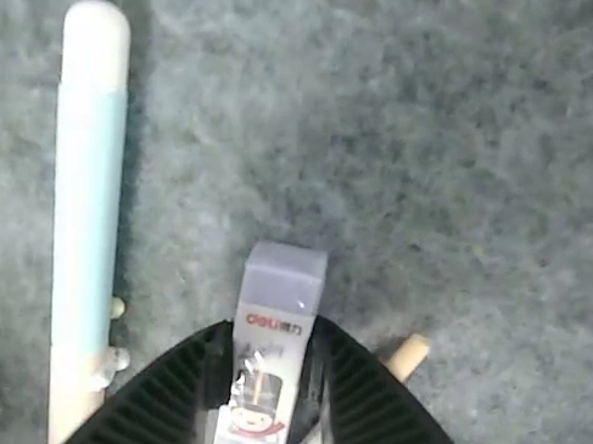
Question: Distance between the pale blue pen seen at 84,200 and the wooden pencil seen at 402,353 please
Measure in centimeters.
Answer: 8cm

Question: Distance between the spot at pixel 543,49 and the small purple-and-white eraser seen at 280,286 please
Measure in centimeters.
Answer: 7cm

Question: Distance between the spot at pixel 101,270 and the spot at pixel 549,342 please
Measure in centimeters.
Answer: 10cm

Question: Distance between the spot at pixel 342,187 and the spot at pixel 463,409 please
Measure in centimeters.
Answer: 7cm

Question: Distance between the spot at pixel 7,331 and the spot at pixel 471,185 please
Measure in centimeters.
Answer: 11cm

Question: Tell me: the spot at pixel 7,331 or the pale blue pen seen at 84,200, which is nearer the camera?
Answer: the pale blue pen seen at 84,200

